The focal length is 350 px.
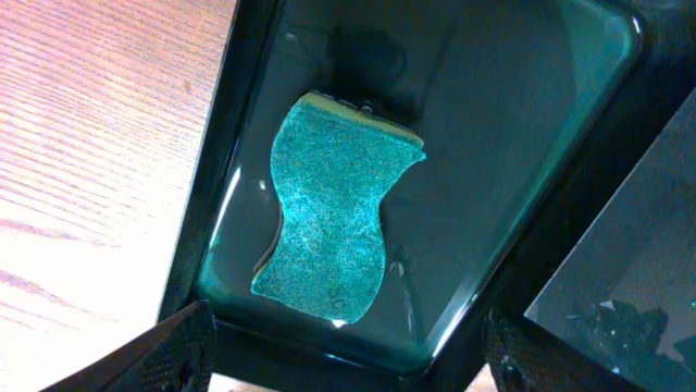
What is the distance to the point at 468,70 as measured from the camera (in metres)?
0.181

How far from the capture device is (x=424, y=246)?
221 mm

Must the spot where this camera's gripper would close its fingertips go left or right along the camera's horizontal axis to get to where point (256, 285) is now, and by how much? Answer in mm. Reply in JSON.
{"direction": "left", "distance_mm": 47}

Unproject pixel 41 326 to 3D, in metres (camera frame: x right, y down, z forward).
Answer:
(-0.217, 0.091, 0.246)

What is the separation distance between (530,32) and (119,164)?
233 mm

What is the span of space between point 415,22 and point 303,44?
2.22 inches

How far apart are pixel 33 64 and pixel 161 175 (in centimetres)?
8.1

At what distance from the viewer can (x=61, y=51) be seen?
0.587ft

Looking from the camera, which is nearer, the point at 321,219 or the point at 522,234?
the point at 321,219

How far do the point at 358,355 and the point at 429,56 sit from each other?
0.203 meters

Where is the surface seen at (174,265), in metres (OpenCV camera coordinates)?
(-0.094, 0.036, 0.187)

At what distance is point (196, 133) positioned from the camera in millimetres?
195

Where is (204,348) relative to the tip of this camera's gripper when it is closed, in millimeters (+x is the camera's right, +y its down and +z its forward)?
(-40, 9, 4)

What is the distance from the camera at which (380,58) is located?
17.9 cm

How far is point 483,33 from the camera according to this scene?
17.5 centimetres

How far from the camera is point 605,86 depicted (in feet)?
0.606

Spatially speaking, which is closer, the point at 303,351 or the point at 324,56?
the point at 324,56

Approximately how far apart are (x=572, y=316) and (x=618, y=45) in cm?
17.2

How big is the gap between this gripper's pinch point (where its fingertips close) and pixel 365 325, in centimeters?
15.8

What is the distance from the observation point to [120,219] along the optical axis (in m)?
0.215

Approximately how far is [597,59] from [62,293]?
0.353m

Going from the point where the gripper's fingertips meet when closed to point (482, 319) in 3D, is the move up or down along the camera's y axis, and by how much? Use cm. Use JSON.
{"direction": "down", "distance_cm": 4.6}

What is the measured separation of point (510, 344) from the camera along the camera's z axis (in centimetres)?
9.2

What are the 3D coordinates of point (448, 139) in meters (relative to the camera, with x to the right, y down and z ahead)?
(0.054, -0.032, 0.195)
